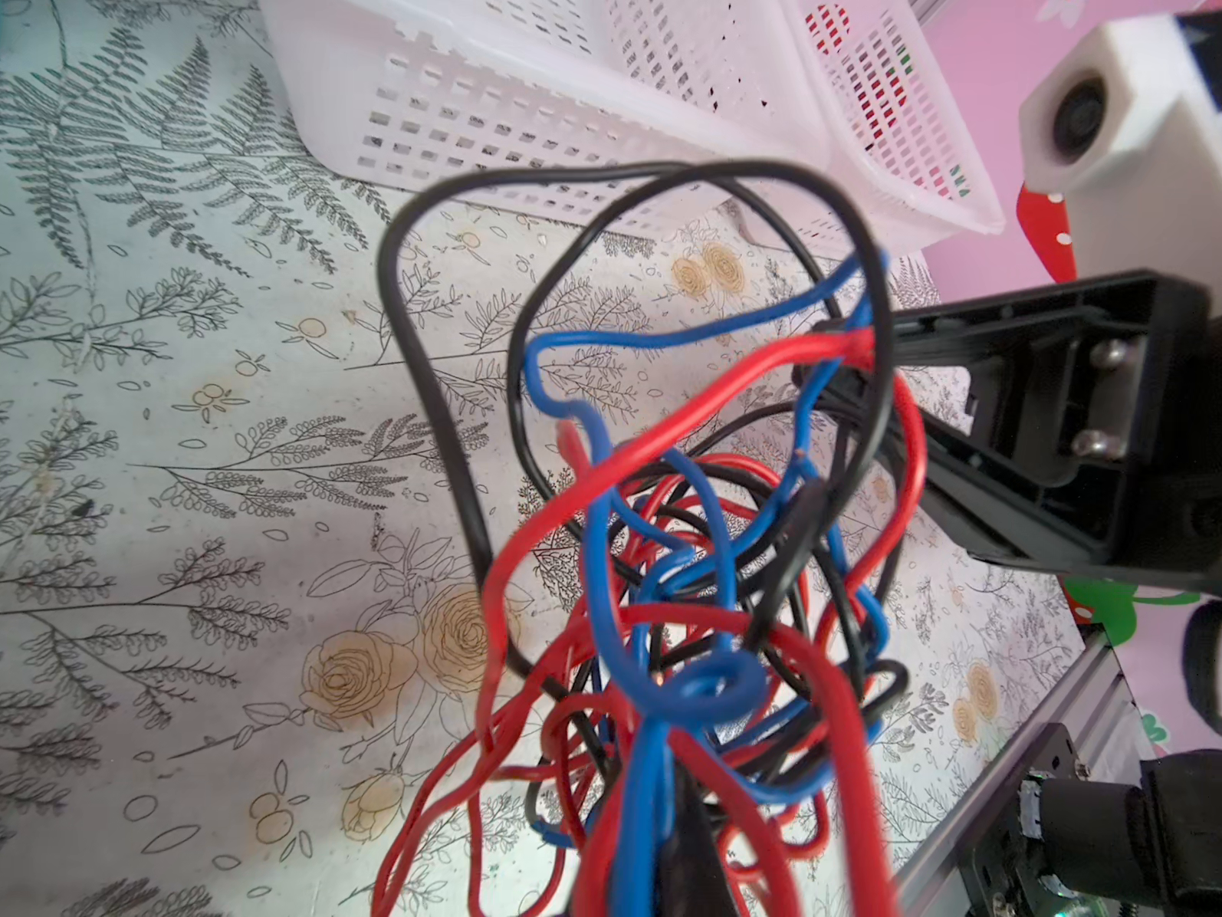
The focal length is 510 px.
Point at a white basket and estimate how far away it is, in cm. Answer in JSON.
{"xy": [435, 87], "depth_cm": 17.6}
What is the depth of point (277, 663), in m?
0.163
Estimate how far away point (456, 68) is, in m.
0.169
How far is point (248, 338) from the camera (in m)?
0.186
